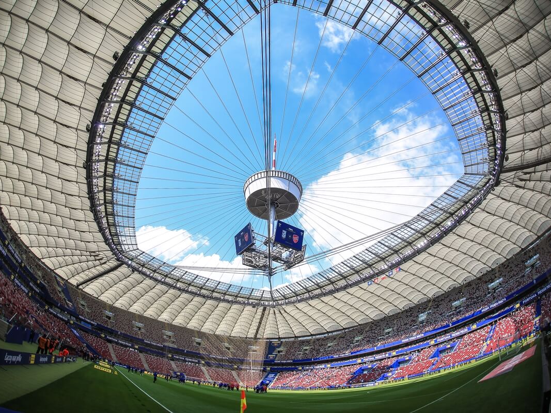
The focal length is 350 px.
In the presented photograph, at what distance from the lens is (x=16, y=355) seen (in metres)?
15.6

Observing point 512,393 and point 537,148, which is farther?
point 537,148

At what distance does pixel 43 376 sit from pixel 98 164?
91.4ft

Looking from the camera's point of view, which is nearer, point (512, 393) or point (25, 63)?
point (512, 393)

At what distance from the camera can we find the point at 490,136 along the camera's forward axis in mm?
37607

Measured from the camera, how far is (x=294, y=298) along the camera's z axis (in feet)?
222

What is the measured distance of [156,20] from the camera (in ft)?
93.6

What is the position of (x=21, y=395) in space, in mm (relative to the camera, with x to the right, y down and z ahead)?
(-7484, 5576, 10293)

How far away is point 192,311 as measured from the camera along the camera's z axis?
68.5m

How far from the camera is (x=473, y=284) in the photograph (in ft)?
178

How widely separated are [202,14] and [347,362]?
59.5 m

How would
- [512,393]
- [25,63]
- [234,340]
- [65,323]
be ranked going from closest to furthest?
[512,393]
[25,63]
[65,323]
[234,340]

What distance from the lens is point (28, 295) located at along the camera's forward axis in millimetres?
46185

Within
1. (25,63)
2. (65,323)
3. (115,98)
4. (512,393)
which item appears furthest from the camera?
(65,323)

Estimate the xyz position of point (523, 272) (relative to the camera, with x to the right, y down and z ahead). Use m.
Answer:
(32.69, 8.69, 46.62)

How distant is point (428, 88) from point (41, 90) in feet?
121

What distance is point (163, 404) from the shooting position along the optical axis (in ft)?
57.6

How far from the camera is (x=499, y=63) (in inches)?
1234

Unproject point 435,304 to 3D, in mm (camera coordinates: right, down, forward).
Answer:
(26412, 16243, 58533)

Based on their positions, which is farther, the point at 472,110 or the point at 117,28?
the point at 472,110

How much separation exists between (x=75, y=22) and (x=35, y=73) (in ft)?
19.5

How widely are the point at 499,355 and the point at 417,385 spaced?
23.5 ft

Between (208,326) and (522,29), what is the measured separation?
217 feet
